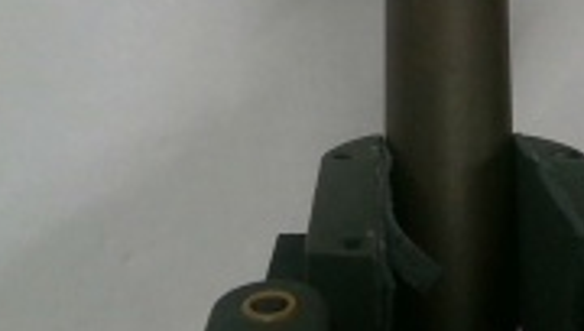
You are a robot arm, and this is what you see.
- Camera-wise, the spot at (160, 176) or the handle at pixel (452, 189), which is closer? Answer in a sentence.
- The spot at (160, 176) and the handle at pixel (452, 189) differ in depth, and the closer of them is the handle at pixel (452, 189).
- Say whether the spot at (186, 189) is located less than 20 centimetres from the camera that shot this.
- yes
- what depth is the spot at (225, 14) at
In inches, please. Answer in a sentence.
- The estimated depth of the spot at (225, 14) from the camera is 5.8 inches.
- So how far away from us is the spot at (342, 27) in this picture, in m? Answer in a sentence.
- The spot at (342, 27) appears at a camera distance of 0.152 metres.
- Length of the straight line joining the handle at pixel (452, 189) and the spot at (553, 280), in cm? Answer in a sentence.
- The real-world distance between the handle at pixel (452, 189) and the spot at (553, 280) is approximately 1.7 centimetres.
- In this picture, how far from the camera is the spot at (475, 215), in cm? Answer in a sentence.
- The camera is separated from the spot at (475, 215) by 8.6 centimetres.
